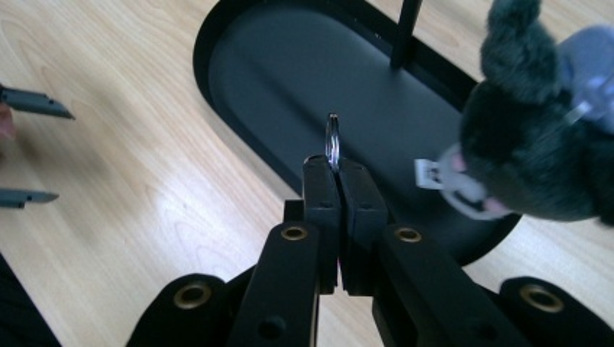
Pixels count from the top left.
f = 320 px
[INFO] the black oval tray at (239, 49) depth from viewpoint (cm): 29.9
[INFO] range the grey plush toy at (532, 136) to the black oval tray at (239, 49) (cm): 25.4
[INFO] measured distance the spot at (509, 22) to the spot at (523, 112) (cm): 3.5
[INFO] farther from camera (the spot at (290, 70) vs the spot at (509, 22)): spot at (290, 70)
[INFO] depth to the grey plush toy at (532, 136) (cm): 12.3
[INFO] real distance the spot at (290, 70) to the spot at (272, 60) (cm): 2.0
[INFO] far object the spot at (523, 112) vs the spot at (272, 60): spot at (272, 60)
[INFO] camera depth of the spot at (336, 29) (cm): 28.8
